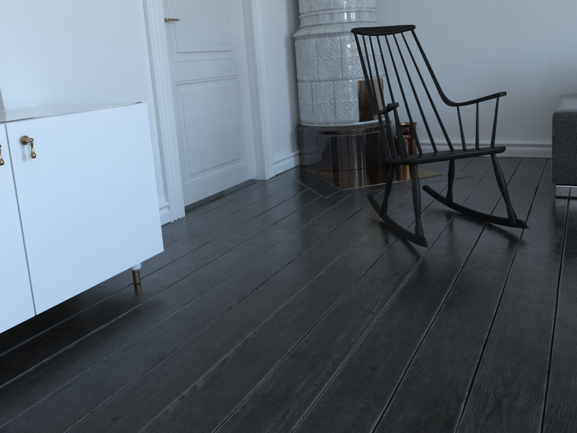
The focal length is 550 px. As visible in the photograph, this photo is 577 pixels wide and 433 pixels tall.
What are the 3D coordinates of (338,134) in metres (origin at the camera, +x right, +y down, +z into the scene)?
(0.37, -0.61, 4.03)

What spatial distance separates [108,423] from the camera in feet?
4.74

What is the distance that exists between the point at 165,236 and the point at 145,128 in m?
0.87

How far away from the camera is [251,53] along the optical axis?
375cm

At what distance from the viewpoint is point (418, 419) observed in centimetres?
136

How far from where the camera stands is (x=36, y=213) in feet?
5.73

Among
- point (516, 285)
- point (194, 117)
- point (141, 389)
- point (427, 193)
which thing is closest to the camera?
point (141, 389)

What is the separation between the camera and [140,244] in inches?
85.3

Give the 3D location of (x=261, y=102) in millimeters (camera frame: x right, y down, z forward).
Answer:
(-196, -815, 3840)

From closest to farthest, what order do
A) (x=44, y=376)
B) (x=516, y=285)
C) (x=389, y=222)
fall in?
(x=44, y=376)
(x=516, y=285)
(x=389, y=222)

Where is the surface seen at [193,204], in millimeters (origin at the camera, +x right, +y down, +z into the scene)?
(-601, -78, 3467)

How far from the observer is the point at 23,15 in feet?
7.28

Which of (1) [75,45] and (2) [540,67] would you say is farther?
(2) [540,67]

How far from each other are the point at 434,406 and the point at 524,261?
1030 mm

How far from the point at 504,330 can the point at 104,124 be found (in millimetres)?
1502

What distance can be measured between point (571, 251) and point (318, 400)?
4.56 feet

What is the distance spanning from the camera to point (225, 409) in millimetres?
1458

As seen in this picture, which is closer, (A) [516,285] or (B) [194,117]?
(A) [516,285]

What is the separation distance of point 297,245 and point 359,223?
43 centimetres

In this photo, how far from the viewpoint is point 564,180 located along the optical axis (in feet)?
9.69

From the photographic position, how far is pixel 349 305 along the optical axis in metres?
1.96

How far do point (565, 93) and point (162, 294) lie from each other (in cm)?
322
